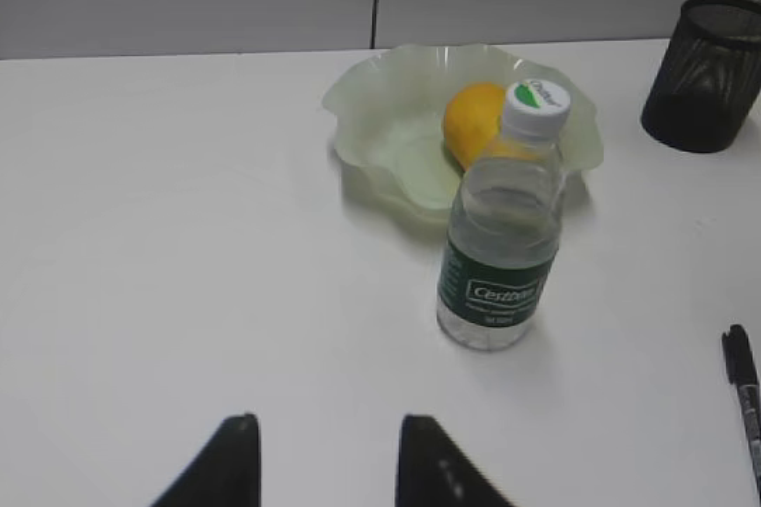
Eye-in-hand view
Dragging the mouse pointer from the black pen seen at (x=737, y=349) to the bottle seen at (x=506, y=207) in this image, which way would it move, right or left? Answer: left
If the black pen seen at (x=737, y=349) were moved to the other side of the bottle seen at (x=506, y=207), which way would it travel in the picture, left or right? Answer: left
